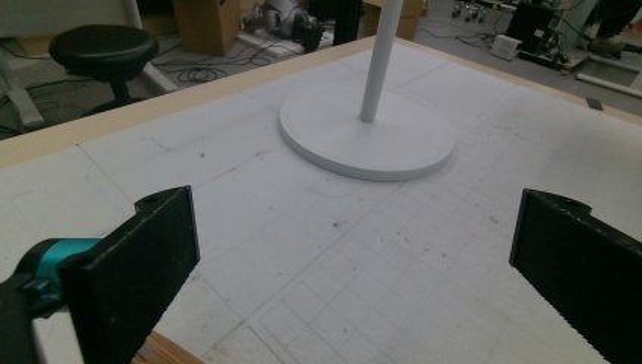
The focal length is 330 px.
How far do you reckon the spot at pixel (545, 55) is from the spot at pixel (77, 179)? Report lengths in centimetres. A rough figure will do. 342 centimetres.
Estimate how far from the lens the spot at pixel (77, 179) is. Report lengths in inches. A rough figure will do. 11 inches.
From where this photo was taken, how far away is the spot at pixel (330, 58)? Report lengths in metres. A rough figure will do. 0.58 metres.
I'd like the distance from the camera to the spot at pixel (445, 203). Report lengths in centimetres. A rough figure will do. 31 centimetres.
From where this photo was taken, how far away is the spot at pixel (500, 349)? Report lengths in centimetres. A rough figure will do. 21 centimetres.
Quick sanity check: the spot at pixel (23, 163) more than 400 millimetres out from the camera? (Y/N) N.
